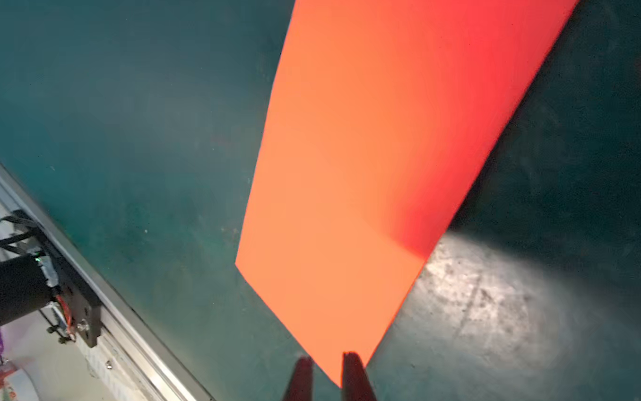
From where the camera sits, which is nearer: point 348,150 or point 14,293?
point 348,150

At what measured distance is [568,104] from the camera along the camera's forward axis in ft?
0.321

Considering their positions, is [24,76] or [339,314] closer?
[339,314]

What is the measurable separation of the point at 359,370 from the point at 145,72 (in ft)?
0.691

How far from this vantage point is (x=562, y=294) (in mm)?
111

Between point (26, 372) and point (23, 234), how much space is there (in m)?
0.429

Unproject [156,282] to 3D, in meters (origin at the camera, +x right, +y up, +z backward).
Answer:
(-0.138, -0.064, -0.266)

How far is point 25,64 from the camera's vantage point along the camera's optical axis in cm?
30.9

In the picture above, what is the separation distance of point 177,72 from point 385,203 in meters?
0.145

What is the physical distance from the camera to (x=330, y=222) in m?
0.154

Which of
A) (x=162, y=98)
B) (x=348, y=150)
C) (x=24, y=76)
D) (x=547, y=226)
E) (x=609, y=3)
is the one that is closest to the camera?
(x=609, y=3)

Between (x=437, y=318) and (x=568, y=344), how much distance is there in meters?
0.044

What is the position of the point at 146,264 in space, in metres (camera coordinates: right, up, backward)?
(-0.147, -0.050, -0.268)

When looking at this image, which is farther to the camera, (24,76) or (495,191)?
(24,76)

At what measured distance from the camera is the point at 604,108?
0.308 feet

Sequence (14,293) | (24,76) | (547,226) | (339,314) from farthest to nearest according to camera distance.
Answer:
(14,293) > (24,76) > (339,314) > (547,226)

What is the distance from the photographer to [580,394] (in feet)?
0.379

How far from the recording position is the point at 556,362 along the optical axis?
0.385 feet

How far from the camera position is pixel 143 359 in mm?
317

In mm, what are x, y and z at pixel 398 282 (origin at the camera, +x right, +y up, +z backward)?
(35, -34, -142)

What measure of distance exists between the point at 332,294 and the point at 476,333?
67mm

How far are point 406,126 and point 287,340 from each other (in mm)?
137

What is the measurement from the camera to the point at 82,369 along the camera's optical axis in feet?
1.402
